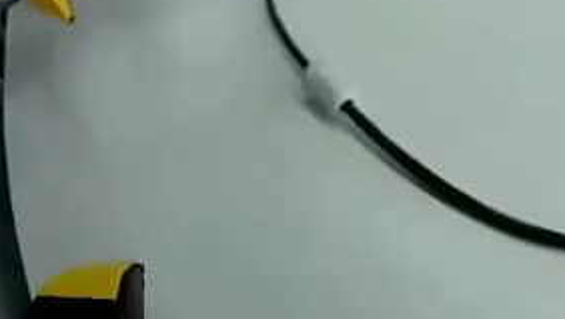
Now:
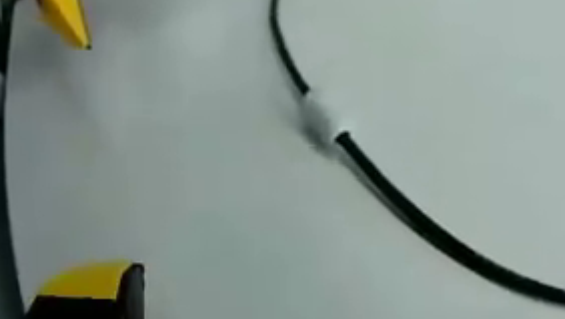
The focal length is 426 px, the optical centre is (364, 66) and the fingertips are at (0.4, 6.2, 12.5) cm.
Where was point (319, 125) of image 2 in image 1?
[322, 95]
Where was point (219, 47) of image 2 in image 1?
[215, 36]
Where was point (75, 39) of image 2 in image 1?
[57, 11]
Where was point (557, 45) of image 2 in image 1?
[547, 17]
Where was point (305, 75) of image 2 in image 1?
[305, 51]
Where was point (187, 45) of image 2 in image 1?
[182, 38]
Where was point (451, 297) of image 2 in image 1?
[459, 273]
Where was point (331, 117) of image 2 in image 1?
[334, 86]
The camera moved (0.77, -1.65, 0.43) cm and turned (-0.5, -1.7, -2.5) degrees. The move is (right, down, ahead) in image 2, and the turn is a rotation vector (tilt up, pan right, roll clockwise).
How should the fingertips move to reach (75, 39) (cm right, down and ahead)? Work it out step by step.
Same point in image 1: (57, 11)
Lens distortion: too large to triangulate
Depth ≈ 21.3 cm
Right of the camera ≈ -17.5 cm
Down from the camera ≈ -1.6 cm
Offset = (right, down, depth) - fingertips = (-17.5, -1.6, 21.3) - (0.4, 6.2, 12.5) = (-17.9, -7.8, 8.8) cm
Between the fingers? no
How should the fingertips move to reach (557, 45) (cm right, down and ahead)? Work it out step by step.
Same point in image 1: (547, 17)
Lens distortion: large, but it mostly cancels out here
Without the rotation = (547, 17) rotated by (0.5, 1.7, 2.5) degrees = (564, 21)
Disparity in y = 21 - 45 = -24 px
Pixels from centre = 21 - 66 = -45 px
Depth = (focal length · move down - pixels from centre · move ahead) / disparity = (426 · (-1.65) - (-45) · 0.43) / (-24) = (-702.9 - (-19.35)) / (-24) = -683.55 / (-24) = 28.5 cm
Right of the camera ≈ 13.9 cm
Down from the camera ≈ -1.5 cm
Offset = (right, down, depth) - fingertips = (13.9, -1.5, 28.5) - (0.4, 6.2, 12.5) = (13.5, -7.7, 16.0) cm
Between the fingers? no
